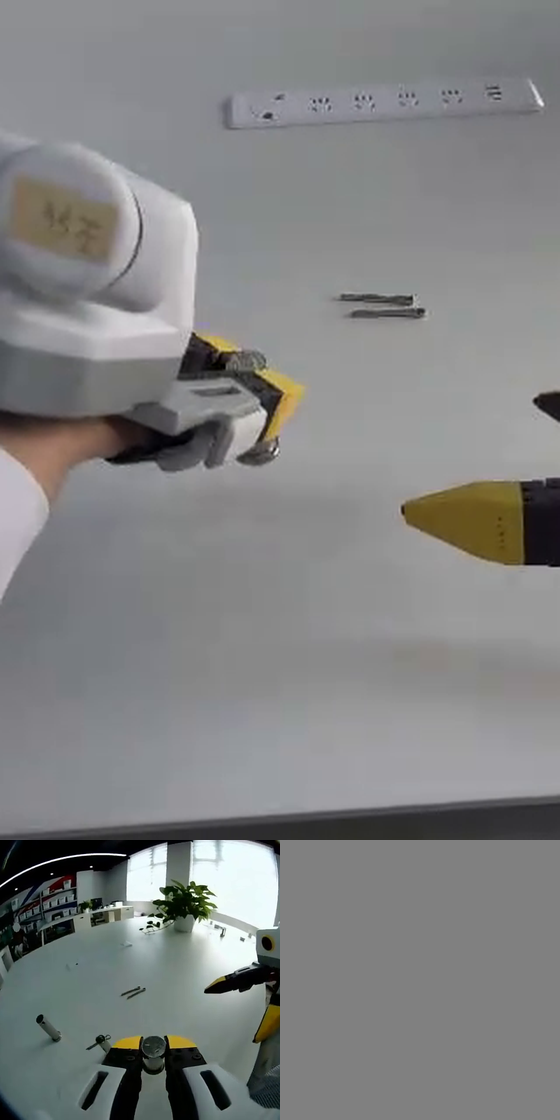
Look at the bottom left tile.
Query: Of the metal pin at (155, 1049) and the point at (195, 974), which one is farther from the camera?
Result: point at (195, 974)
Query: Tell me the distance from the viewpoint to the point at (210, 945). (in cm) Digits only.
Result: 55.9
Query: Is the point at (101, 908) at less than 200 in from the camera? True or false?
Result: True
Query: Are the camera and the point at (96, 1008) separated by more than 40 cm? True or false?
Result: False
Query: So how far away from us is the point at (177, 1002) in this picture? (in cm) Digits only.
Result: 26.9
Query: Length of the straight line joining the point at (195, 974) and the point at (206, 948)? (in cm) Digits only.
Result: 26.5
